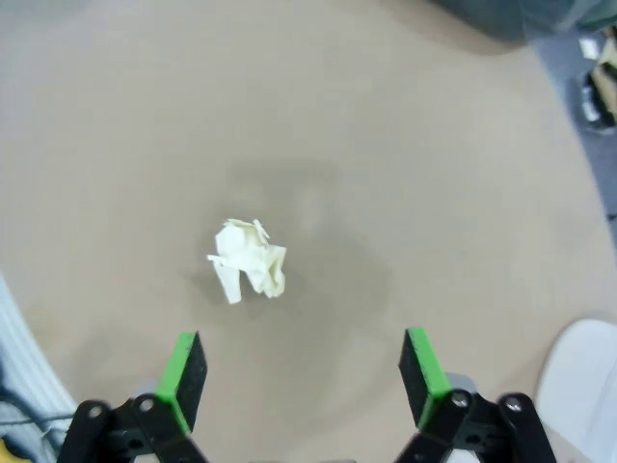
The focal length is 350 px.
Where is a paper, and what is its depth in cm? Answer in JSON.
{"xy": [245, 251], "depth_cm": 23.6}
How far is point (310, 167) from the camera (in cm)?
27.0
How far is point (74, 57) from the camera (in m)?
0.243
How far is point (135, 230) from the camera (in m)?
0.260
